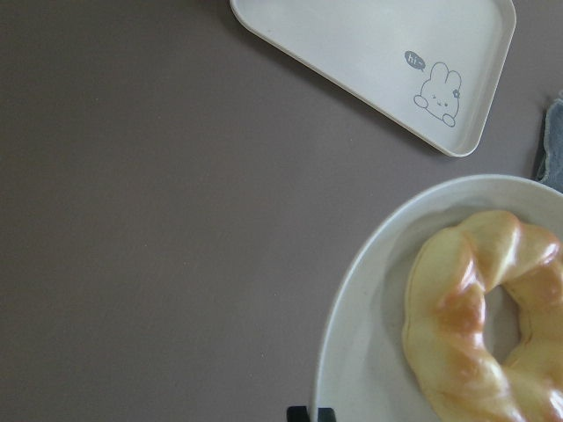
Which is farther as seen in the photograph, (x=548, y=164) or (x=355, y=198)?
(x=548, y=164)

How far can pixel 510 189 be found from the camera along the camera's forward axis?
18.9 centimetres

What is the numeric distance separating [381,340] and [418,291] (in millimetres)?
26

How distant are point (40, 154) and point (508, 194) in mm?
310

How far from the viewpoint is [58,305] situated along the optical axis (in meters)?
0.30

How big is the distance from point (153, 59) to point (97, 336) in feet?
0.74

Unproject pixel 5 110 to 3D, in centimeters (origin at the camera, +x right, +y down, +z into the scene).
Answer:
(-20.2, -7.6, 29.8)

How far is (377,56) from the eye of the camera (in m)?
0.42

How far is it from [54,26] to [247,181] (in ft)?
0.63

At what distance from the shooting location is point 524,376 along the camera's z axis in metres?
0.18

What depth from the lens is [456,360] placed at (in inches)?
6.40

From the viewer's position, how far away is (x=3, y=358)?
0.29 meters

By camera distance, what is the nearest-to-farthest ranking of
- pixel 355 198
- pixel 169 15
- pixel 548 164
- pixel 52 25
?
pixel 52 25
pixel 169 15
pixel 355 198
pixel 548 164

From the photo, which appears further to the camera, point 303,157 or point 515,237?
point 303,157

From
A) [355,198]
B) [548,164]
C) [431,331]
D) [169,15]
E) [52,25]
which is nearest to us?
[431,331]

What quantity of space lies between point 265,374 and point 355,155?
0.22 m

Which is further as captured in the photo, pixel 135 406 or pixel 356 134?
pixel 356 134

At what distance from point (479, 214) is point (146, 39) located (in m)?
0.29

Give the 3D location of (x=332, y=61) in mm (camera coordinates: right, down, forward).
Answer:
(50, -148, 401)

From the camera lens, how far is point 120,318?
1.049 feet

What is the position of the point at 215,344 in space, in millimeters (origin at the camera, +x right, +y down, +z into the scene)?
(-56, 111, 346)

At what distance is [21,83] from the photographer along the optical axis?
30.3cm

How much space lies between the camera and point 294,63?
386mm
